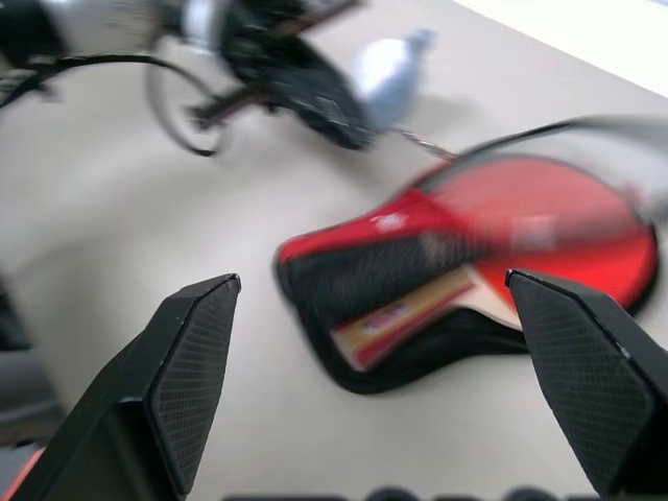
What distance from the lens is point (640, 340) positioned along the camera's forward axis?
2.66 inches

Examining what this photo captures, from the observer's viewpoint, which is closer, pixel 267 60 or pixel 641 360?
pixel 641 360

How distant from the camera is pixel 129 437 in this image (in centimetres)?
6.0

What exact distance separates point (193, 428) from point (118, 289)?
251mm

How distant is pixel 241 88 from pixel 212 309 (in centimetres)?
18.9

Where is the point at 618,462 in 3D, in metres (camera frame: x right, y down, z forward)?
(0.047, 0.035, 0.066)

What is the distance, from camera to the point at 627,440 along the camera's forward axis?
0.06m

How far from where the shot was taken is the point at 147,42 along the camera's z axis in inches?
10.67

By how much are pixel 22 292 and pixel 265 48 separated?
24.1 centimetres

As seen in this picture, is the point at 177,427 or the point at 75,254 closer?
the point at 177,427

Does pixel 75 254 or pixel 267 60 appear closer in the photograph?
pixel 267 60

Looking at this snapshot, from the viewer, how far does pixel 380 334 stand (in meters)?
0.27

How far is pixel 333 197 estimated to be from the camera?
0.33 metres

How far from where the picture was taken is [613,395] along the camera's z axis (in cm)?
6.6

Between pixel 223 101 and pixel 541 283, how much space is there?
0.21m

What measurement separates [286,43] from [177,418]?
206mm

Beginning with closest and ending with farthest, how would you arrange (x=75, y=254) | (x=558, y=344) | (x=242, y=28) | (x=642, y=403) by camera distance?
1. (x=642, y=403)
2. (x=558, y=344)
3. (x=242, y=28)
4. (x=75, y=254)

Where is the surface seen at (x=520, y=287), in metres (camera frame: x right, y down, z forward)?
(0.047, 0.009, 0.101)

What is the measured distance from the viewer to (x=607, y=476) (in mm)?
68

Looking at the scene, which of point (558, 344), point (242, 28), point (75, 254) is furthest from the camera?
point (75, 254)

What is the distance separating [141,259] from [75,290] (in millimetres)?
49

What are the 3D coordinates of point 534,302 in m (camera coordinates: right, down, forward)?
(0.047, 0.012, 0.094)

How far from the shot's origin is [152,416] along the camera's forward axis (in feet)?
0.20
